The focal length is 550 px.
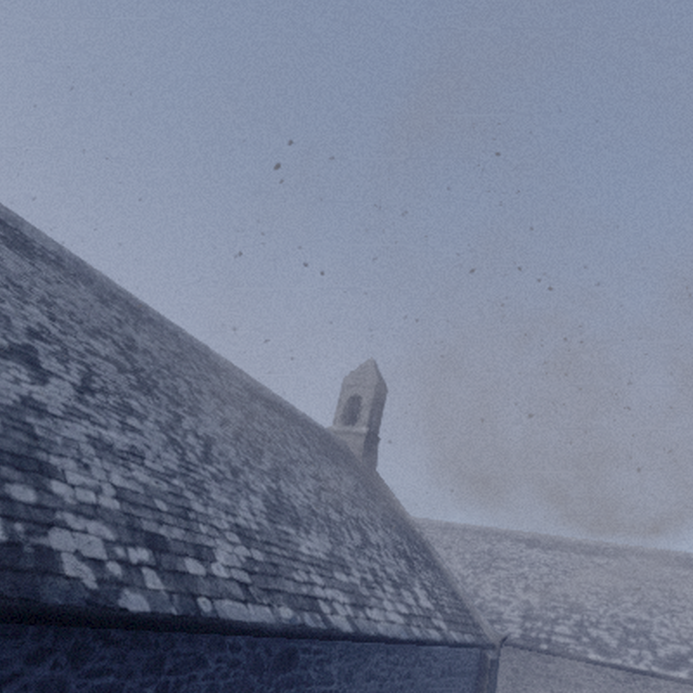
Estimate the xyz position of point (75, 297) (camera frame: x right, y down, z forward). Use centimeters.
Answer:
(-526, -91, 1156)

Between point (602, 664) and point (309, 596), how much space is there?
20518mm

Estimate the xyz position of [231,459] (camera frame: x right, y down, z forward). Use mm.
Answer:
(-2227, 2305, 11213)

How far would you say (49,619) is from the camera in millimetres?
5151

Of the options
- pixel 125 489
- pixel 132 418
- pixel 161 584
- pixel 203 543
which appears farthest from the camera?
pixel 132 418

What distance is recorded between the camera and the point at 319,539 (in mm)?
11926

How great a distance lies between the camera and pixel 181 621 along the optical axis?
6.41m

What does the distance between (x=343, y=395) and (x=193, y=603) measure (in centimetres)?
1729

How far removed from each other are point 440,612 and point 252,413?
7.90 m

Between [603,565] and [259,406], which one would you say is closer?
[259,406]

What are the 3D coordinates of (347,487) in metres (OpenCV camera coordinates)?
(0.10, 4.49, 17.27)

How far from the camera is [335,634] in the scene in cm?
926

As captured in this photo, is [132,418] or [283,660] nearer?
[283,660]

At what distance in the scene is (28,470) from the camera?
632 cm

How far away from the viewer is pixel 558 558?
100 ft

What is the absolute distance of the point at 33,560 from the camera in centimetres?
543

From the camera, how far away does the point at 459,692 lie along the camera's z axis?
1534cm

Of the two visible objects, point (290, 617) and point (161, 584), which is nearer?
point (161, 584)

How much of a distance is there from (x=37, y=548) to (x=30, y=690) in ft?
4.02

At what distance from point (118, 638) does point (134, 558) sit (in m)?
0.88

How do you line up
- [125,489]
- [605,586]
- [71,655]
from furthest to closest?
1. [605,586]
2. [125,489]
3. [71,655]

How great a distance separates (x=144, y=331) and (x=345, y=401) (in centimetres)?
1176

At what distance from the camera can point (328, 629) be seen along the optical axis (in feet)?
29.7
